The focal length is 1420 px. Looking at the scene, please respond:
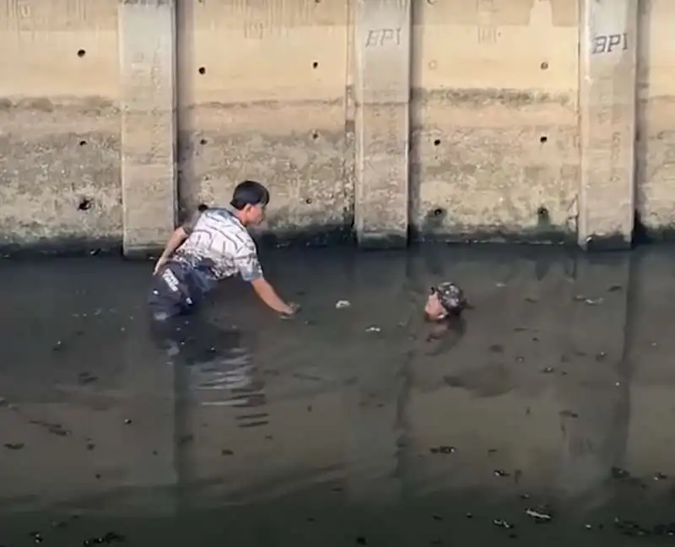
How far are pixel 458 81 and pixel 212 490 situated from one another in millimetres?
5564

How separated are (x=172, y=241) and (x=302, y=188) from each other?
7.82ft

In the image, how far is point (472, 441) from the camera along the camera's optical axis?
6.71 m

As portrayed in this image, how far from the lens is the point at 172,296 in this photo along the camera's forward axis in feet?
28.3

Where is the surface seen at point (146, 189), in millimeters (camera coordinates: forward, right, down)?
(10430, -1404, -617)

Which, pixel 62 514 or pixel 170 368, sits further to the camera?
pixel 170 368

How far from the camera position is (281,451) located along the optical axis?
21.6 feet

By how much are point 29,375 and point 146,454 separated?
4.81 ft

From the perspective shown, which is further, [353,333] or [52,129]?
[52,129]

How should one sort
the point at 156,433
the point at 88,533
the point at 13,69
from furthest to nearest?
the point at 13,69 > the point at 156,433 > the point at 88,533

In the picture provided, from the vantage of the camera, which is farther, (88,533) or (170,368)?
(170,368)

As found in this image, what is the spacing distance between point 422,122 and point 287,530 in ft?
18.8

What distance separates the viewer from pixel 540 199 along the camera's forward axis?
11.1m

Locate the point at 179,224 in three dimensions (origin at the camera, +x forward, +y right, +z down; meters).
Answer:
(10.65, -1.19, -0.36)

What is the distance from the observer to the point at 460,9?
35.4 feet

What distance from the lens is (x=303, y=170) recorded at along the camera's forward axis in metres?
10.9

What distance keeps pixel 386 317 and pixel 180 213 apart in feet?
7.98

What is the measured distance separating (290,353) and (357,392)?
760mm

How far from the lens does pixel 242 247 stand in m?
8.47

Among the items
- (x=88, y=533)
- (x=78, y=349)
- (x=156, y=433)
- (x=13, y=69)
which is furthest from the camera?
(x=13, y=69)

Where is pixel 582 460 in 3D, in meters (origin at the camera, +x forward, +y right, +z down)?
(6.54, 1.13, 0.86)

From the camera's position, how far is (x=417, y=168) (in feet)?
36.1

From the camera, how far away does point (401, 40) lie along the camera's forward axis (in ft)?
34.8
